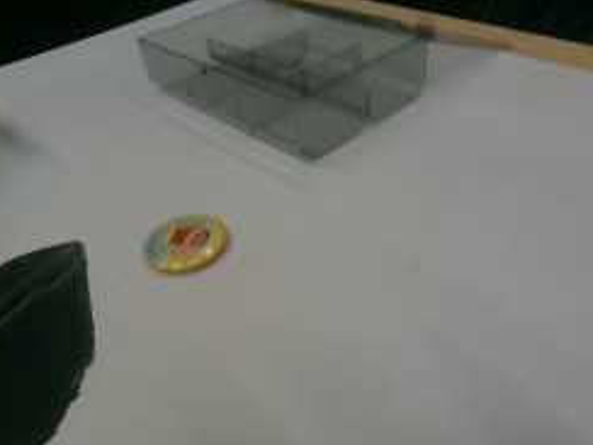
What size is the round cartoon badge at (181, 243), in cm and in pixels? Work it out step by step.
Actual size ≈ 4.3 cm
Edges: (147, 243), (227, 243)
Size in pixels = 227 - 147 = 80 px
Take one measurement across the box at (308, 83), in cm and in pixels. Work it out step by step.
Actual size ≈ 20.4 cm
Edges: (138, 44), (404, 105)
Size in pixels = √((404 - 138)² + (105 - 44)²) = 273 px
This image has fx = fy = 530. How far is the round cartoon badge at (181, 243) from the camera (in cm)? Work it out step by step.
Distance from the camera = focal length × actual size / size in pixels = 530 × 4.3 / 80 = 28.5 cm
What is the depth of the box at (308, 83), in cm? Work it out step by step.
Distance from the camera = focal length × actual size / size in pixels = 530 × 20.4 / 273 = 39.6 cm
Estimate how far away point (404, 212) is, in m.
0.282
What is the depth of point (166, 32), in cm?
41.7
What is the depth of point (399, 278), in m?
0.246
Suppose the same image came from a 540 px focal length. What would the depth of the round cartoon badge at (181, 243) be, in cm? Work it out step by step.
Distance from the camera = focal length × actual size / size in pixels = 540 × 4.3 / 80 = 29.0 cm
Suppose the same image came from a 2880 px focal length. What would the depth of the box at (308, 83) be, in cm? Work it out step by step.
Distance from the camera = focal length × actual size / size in pixels = 2880 × 20.4 / 273 = 215.2 cm
